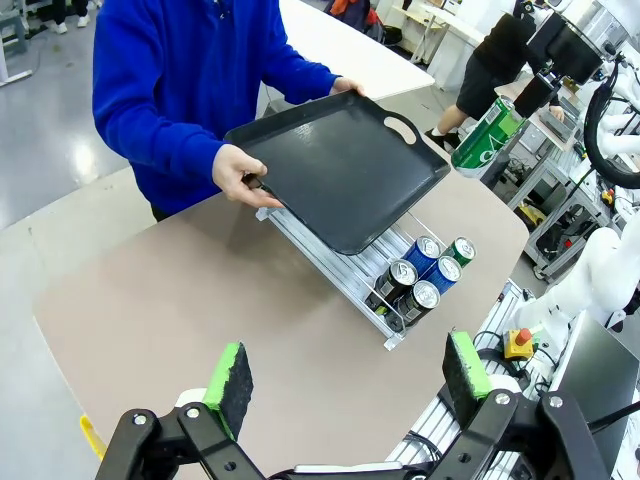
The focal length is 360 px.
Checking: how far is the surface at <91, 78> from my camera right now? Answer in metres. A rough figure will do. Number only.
2.20
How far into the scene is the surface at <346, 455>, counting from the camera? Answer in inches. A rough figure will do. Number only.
20
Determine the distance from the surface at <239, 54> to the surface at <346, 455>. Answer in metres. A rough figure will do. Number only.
0.80
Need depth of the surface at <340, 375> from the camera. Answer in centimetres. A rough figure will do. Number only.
60
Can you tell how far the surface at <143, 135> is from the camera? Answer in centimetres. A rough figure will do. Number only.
53
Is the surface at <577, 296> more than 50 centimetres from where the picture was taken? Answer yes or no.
Yes.
